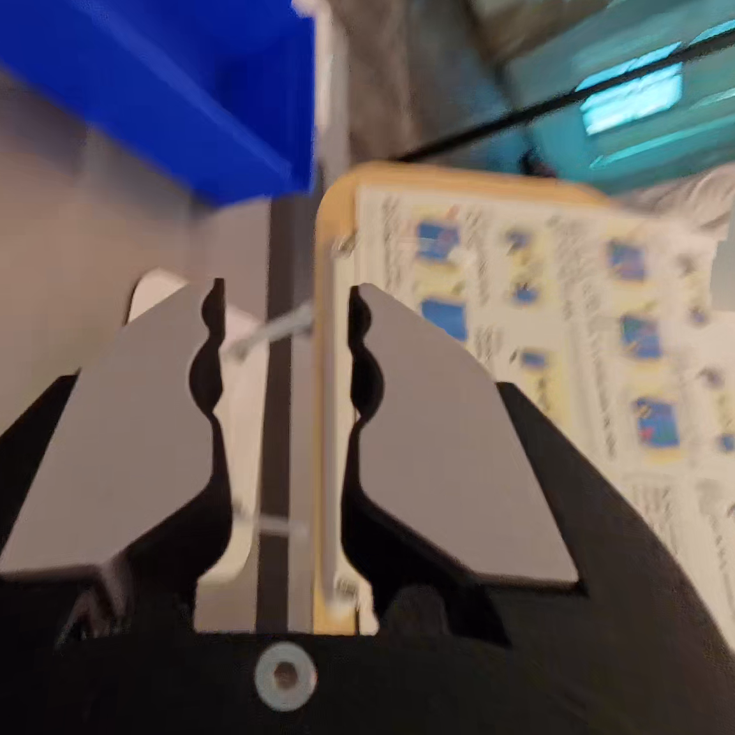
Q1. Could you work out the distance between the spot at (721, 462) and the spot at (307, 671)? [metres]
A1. 0.41 m

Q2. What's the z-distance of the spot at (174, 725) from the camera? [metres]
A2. 0.05 m

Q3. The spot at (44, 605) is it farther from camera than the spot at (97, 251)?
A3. no

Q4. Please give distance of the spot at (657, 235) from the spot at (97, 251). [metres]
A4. 0.42 m

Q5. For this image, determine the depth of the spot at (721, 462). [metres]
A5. 0.39 m

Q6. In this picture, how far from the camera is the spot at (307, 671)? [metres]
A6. 0.05 m

